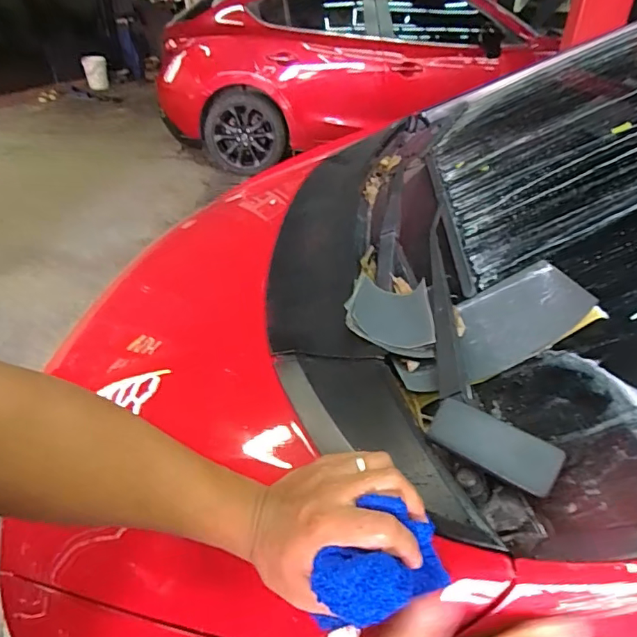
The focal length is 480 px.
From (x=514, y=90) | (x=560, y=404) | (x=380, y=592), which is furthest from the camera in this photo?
(x=514, y=90)

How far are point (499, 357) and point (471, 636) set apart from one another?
0.938 ft

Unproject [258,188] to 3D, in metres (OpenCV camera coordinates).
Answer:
(-0.189, -0.408, 1.525)

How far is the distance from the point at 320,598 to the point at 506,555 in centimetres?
13.9

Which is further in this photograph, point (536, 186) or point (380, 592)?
point (536, 186)

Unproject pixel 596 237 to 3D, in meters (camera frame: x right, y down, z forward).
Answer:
(0.353, -0.103, 0.616)

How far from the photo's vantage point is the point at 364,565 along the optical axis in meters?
0.318

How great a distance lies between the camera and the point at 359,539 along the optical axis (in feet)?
1.097

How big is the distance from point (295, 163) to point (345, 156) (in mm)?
266

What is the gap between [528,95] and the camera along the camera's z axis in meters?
1.185

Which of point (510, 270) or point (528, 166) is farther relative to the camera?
point (528, 166)

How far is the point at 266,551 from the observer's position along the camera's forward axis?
0.368 metres

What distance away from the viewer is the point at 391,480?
0.359 metres

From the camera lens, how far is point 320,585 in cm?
33.1

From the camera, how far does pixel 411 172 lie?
1151 millimetres

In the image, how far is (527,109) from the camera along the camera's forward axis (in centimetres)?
110.4

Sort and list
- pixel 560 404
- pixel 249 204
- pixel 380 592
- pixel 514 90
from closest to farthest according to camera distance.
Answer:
pixel 380 592 < pixel 560 404 < pixel 514 90 < pixel 249 204

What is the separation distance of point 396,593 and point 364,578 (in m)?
0.021

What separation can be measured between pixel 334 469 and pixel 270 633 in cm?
16.0

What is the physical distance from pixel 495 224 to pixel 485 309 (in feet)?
0.691

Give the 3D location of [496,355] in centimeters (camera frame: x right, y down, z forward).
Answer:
(20.1, 4.1, 54.5)

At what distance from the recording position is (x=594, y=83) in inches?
40.12

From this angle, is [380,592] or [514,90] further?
[514,90]
